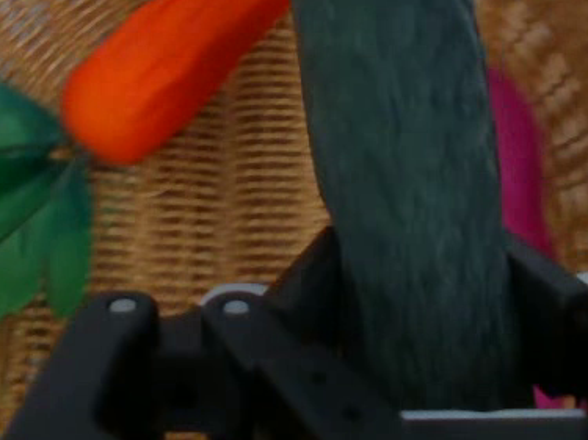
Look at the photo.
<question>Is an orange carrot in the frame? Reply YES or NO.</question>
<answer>YES</answer>
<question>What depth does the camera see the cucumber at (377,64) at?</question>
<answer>~15.9 centimeters</answer>
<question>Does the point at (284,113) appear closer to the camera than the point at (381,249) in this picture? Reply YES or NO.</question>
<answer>NO</answer>
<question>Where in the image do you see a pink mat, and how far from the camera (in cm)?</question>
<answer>I can't answer that: there isn't a pink mat in the photo.</answer>
